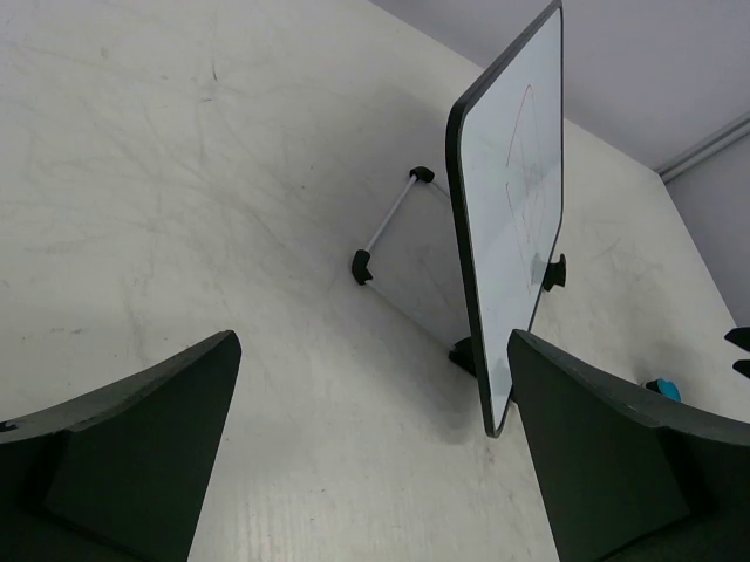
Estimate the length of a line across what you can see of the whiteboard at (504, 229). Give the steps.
Physical size ≈ 22.0 cm
Opposite edges: (504, 53), (504, 416)
Apparent size = 416 - 53 = 363 px
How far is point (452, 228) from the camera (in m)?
0.414
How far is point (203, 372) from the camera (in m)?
0.119
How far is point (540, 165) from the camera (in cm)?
35.5
